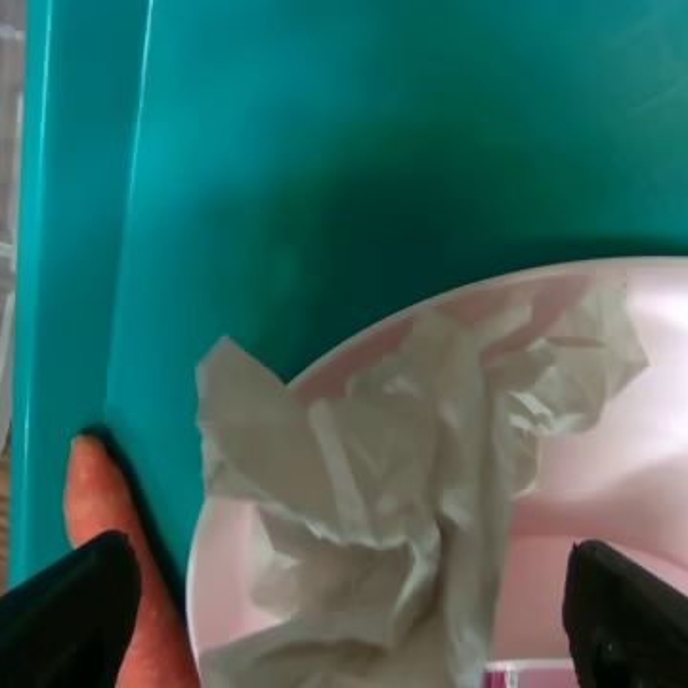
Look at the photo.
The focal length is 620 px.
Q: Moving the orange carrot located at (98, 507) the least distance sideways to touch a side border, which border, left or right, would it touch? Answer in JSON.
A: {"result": "left"}
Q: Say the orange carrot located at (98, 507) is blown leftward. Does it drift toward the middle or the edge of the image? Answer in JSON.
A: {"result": "the edge"}
